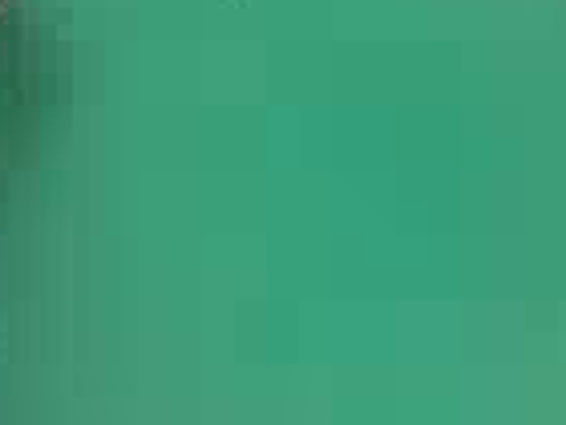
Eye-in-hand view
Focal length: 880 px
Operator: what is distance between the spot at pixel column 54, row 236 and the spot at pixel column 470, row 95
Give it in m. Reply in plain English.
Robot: The distance separating the spot at pixel column 54, row 236 and the spot at pixel column 470, row 95 is roughly 0.154 m.
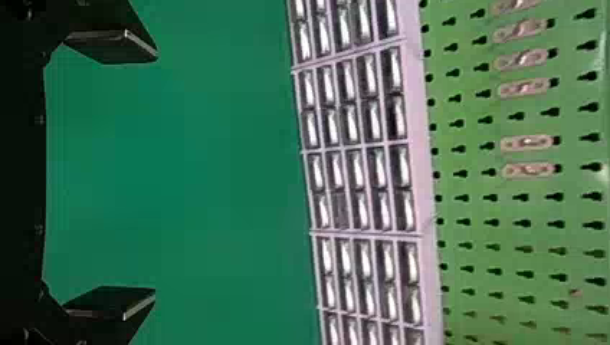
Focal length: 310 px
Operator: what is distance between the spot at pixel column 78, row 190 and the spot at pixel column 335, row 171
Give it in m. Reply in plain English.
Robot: The distance separating the spot at pixel column 78, row 190 and the spot at pixel column 335, row 171 is roughly 0.404 m.
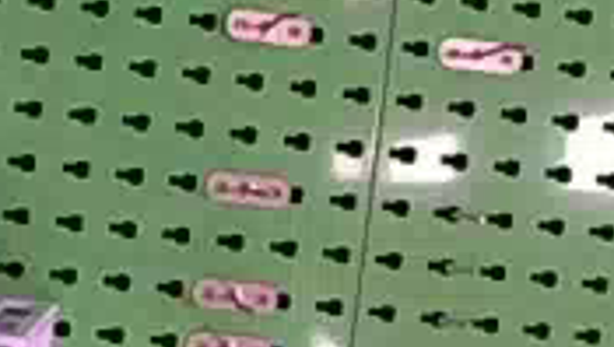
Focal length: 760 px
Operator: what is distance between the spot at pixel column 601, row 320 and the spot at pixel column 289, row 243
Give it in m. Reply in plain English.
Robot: The distance separating the spot at pixel column 601, row 320 and the spot at pixel column 289, row 243 is roughly 0.300 m.
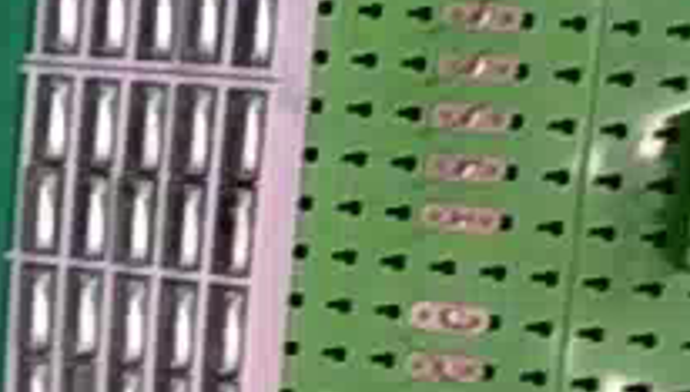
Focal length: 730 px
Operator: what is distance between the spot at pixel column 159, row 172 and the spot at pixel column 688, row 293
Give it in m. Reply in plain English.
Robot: The distance separating the spot at pixel column 159, row 172 and the spot at pixel column 688, row 293 is roughly 0.503 m.
